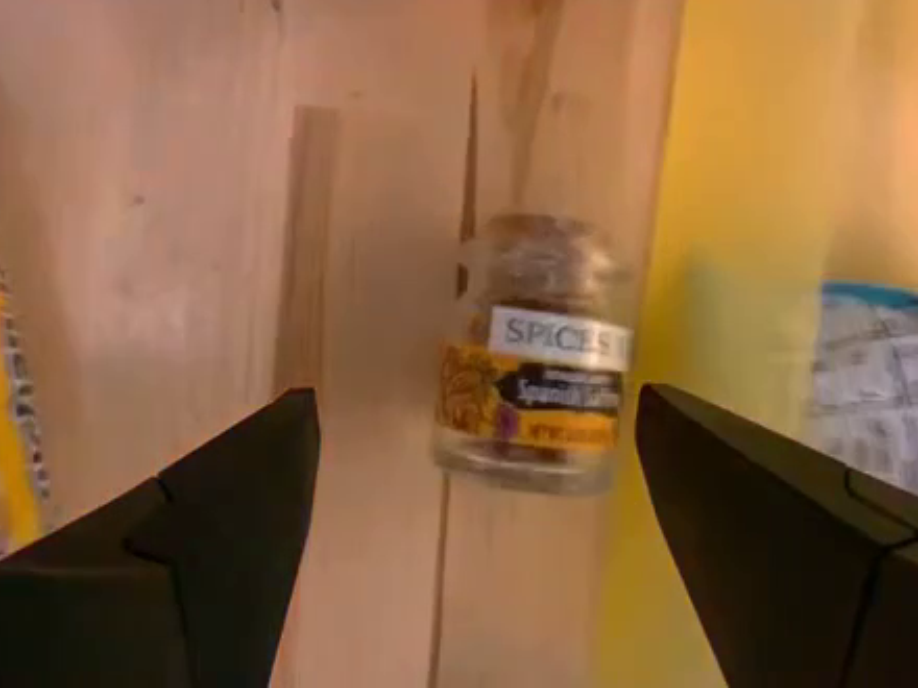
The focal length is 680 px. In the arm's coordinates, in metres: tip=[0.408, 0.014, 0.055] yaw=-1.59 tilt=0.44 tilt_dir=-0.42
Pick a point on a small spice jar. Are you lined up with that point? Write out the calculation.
Small spice jar: at (539, 342)
Going straight down, the gripper lands at: (448, 402)
Offset right in the image: about 0.016 m
Offset up in the image: about 0.012 m
Image right, in the arm's axes = (cos(yaw), sin(yaw)) = (cos(-1.59), sin(-1.59)) = (-0.019, -1.000)
Image up, in the arm's axes = (-sin(yaw), cos(yaw)) = (1.000, -0.019)
Move = offset right * image right + offset up * image up = 0.016 * (-0.019, -1.000) + 0.012 * (1.000, -0.019) = (0.012, -0.016) m
Target = tip + move = (0.408, 0.014) + (0.012, -0.016) = (0.420, -0.002) m
Distance to move = sqrt(0.012^2 + (-0.016)^2) = 0.02000 m
Lined up (within 0.02 m)? 0.02000 >= 0.02, so no
